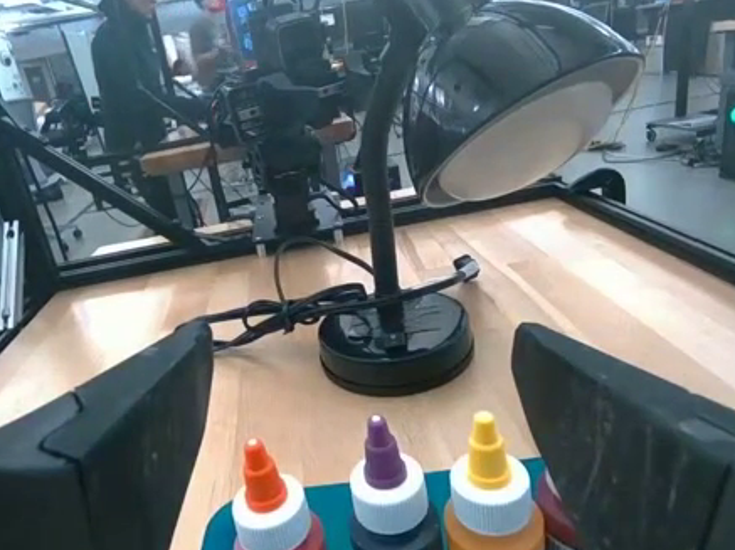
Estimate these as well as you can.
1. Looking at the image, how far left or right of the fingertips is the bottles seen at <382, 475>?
Right by 1.2 cm.
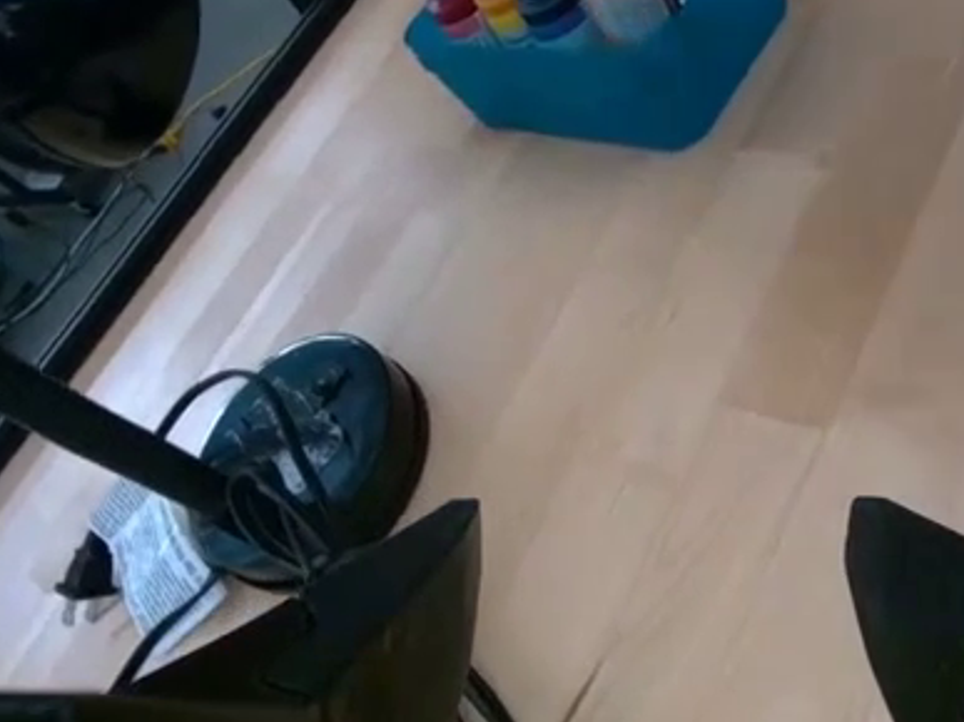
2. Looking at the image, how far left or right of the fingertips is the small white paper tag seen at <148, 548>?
Left by 22.0 cm.
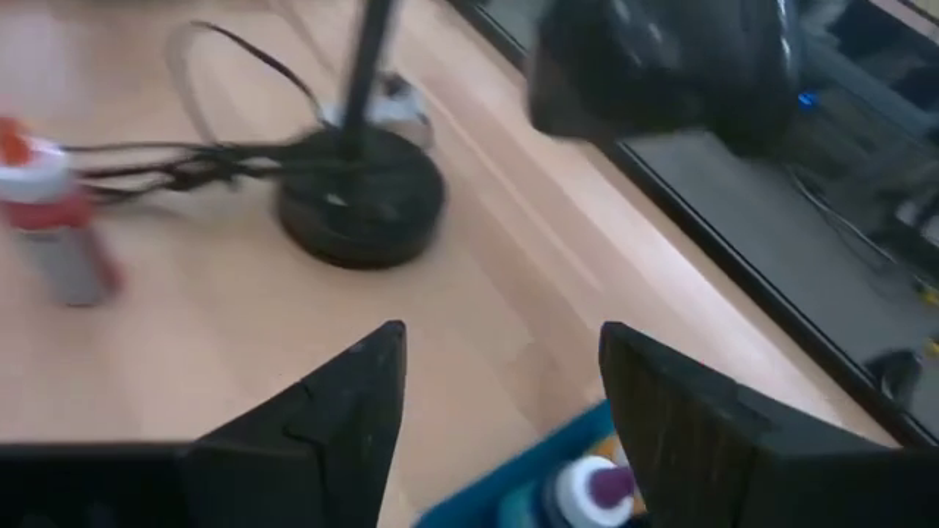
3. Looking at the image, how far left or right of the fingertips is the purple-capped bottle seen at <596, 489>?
Right by 4.2 cm.
